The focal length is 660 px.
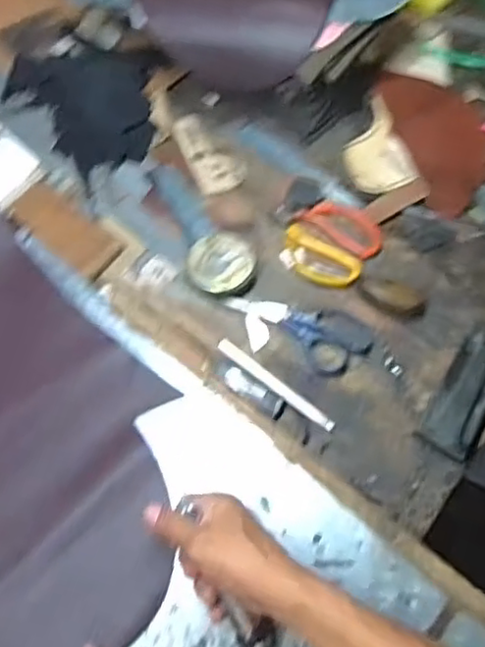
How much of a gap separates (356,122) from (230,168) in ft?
0.61

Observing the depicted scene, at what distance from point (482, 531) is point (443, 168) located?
1028 mm

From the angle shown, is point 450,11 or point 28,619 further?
point 450,11

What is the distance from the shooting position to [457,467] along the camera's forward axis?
0.66 m

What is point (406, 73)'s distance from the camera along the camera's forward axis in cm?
88.0

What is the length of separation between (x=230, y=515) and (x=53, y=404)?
226 millimetres

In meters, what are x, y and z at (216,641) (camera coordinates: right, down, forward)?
(-0.023, 0.261, 0.574)

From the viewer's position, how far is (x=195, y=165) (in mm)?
811

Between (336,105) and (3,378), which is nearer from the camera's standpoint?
(3,378)

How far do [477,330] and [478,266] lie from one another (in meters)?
0.09

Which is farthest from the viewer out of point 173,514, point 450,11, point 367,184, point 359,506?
point 450,11

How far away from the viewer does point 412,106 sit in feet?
2.85

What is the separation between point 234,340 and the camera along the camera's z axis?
28.01 inches

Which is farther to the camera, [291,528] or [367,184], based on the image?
[367,184]

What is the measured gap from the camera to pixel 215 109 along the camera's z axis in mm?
853

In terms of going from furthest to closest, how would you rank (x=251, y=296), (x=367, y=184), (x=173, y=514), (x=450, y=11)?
(x=450, y=11)
(x=367, y=184)
(x=251, y=296)
(x=173, y=514)

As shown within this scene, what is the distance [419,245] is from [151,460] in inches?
15.46

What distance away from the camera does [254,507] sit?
0.62m

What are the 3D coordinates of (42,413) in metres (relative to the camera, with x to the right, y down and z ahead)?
(-0.200, 0.088, 0.663)

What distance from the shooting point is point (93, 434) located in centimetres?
65.4

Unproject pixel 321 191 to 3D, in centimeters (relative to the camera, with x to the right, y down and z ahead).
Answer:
(9.5, -16.1, 78.9)

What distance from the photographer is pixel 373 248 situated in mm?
756

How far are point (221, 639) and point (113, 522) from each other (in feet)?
0.45
